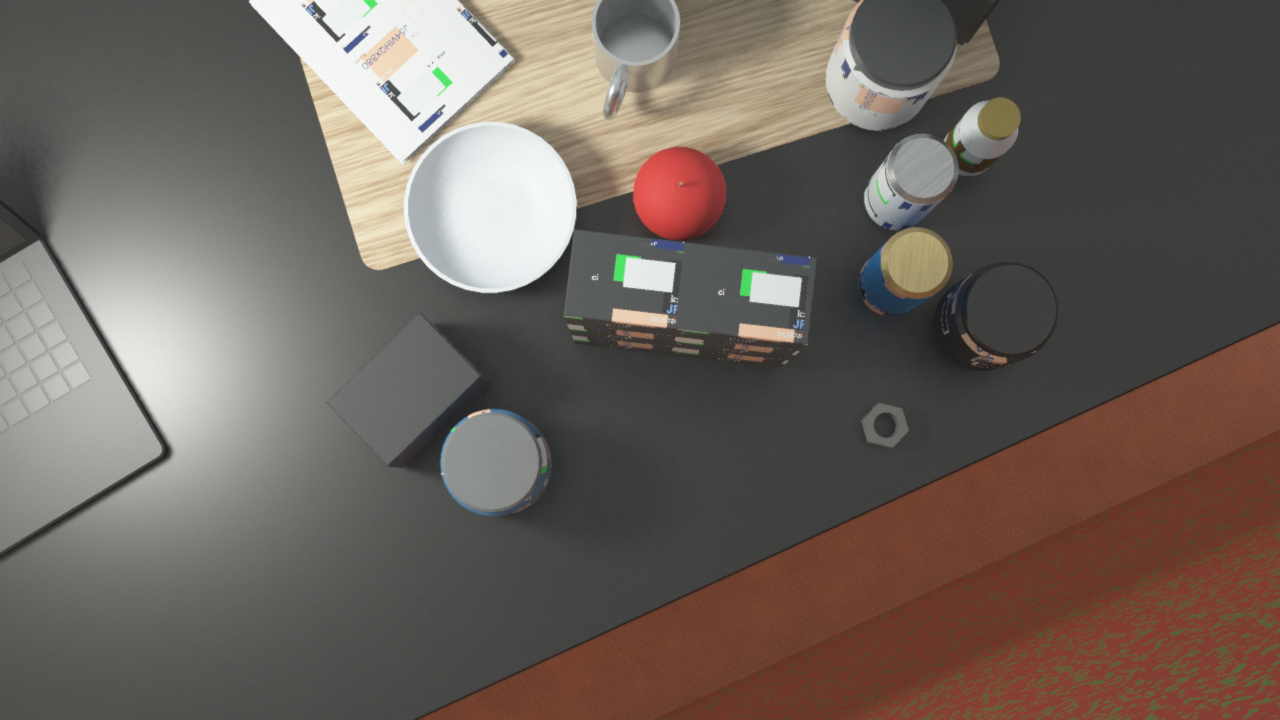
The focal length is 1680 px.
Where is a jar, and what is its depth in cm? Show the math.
Pixel: (996, 316)
Edges: (978, 269), (1012, 363)
Size in pixels = √((1012 - 978)² + (363 - 269)²) = 100 px
Physical size ≈ 7.4 cm
Depth = focal length · physical size / size in pixels = 1680 · 7.4 / 100 = 124.3 cm
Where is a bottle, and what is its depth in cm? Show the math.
Pixel: (984, 135)
Edges: (964, 115), (1001, 154)
Size in pixels = √((1001 - 964)² + (154 - 115)²) = 54 px
Physical size ≈ 4.1 cm
Depth = focal length · physical size / size in pixels = 1680 · 4.1 / 54 = 127.6 cm
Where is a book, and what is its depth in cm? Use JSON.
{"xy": [393, 60], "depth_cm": 136.9}
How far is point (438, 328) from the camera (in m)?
1.366
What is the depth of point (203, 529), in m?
1.353
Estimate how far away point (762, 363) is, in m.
1.342
